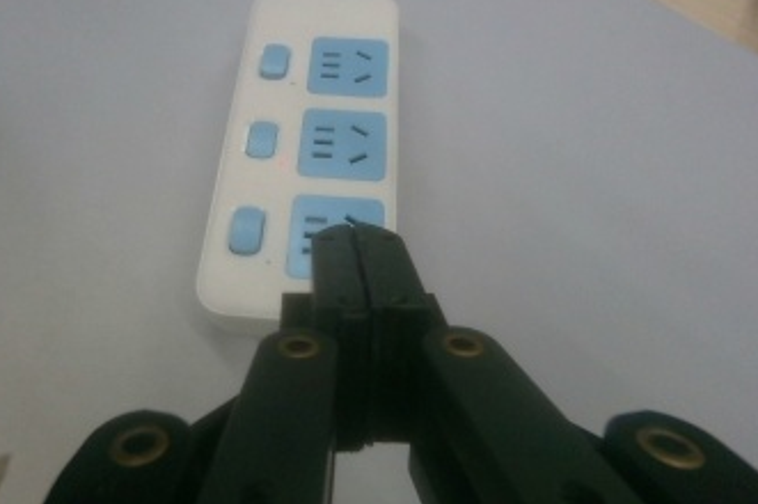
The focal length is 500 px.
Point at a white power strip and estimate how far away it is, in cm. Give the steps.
Location: (308, 170)
Endpoints: (224, 146), (395, 179)
Span in the image = √((395 − 224)² + (179 − 146)²) = 174 px
Actual span ≈ 7.0 cm
Depth = focal length × actual span / span in the image = 500 × 7.0 / 174 = 20.1 cm
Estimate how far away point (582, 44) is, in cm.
26.7
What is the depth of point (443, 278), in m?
0.21
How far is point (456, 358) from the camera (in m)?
0.07
